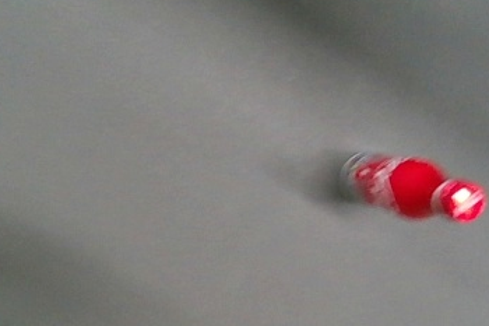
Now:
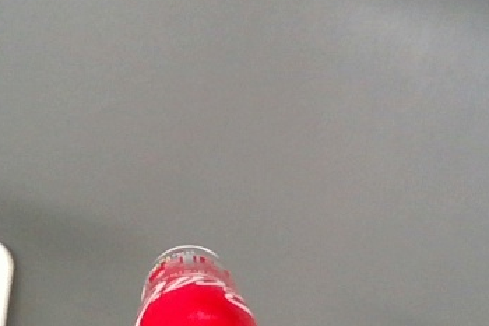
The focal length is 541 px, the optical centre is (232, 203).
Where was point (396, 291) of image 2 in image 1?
[13, 321]
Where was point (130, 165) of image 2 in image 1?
out of view
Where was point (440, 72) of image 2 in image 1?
[105, 50]
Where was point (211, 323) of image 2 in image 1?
moved
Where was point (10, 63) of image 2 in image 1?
out of view
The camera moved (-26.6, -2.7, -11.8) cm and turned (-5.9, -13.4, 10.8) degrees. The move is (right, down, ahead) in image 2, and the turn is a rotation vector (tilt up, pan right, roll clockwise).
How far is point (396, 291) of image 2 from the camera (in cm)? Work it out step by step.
Match in image 1: (13, 321)
Lens distortion: small
Without the rotation = (13, 321) rotated by (5.9, 13.4, -10.8) degrees = (170, 283)
Shift in x = 170 - 396 = -226 px
Pixels from centre = 170 - 232 = -62 px
Depth = (focal length × move right - pixels from centre × move ahead) / shift = (541 × (-26.6) - (-62) × (-11.8)) / (-226) = (-14390.6 - 731.6) / (-226) = -15122.2 / (-226) = 66.9 cm
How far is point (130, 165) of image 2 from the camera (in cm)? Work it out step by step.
Match in image 1: out of view, so can't triangulate
Depth ≈ 63.6 cm
